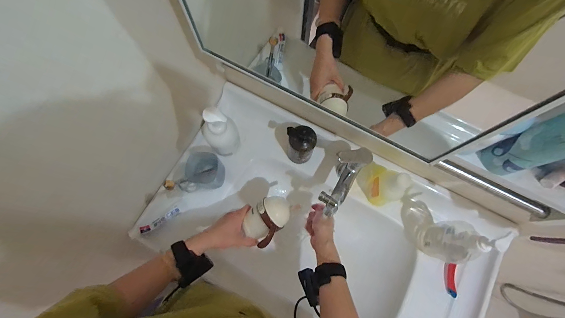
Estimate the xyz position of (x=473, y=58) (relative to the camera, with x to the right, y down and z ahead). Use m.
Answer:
(0.388, -0.204, 0.500)

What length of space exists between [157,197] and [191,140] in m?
0.167

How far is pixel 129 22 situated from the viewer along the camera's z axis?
383 millimetres

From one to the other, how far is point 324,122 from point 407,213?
1.040 ft

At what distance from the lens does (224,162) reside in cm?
66.6

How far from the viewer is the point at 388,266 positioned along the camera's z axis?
2.048 feet

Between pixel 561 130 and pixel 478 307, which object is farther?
pixel 478 307

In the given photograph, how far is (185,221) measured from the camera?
25.06 inches

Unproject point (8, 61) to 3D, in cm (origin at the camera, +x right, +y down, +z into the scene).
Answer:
(-30.6, -10.9, 27.5)

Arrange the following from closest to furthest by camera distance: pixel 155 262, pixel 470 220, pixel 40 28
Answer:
pixel 40 28
pixel 155 262
pixel 470 220

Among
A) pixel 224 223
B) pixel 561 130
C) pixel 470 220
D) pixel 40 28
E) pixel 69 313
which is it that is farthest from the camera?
pixel 470 220

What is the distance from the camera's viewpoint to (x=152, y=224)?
0.603m

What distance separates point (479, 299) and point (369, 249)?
0.801ft

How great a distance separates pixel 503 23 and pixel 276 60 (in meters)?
0.521

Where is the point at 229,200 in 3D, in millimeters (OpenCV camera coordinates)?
(-145, 112, 672)

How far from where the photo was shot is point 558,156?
0.843 ft

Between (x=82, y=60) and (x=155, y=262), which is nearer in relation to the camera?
(x=82, y=60)

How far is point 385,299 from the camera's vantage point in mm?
603

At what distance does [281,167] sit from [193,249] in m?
0.344

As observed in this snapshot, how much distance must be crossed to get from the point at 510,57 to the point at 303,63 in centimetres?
50.9

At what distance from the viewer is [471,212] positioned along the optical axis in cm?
58.2

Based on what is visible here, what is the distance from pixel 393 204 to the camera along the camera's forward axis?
0.645 m

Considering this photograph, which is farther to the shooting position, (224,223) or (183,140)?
(183,140)
